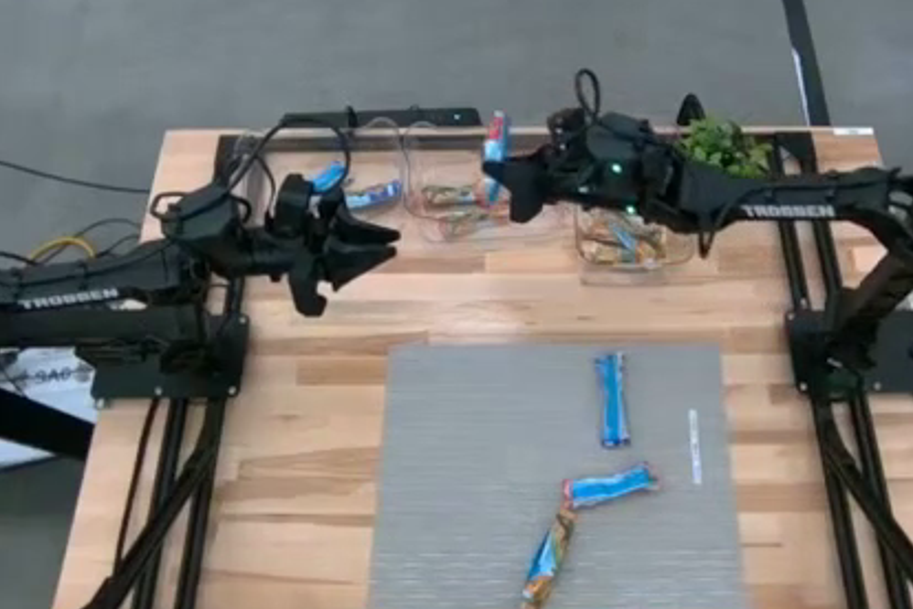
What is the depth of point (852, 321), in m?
0.88
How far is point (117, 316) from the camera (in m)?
0.86
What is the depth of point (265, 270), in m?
0.79
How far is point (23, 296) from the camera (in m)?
0.72
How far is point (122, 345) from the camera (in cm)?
87.7
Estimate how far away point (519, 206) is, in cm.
78.3
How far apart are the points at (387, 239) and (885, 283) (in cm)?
56.4
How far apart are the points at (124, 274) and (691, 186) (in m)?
0.62
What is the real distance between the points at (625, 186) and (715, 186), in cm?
9.7
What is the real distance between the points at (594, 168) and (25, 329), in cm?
66.9
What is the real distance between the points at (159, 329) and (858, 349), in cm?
89.3
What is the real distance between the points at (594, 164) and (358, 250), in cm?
28.4
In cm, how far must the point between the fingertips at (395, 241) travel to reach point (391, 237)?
1.7
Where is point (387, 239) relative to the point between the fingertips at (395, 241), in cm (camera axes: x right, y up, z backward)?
-1.3, 0.3, -1.6
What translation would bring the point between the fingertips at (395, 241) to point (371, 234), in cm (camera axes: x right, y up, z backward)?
-3.0, 0.8, -1.5
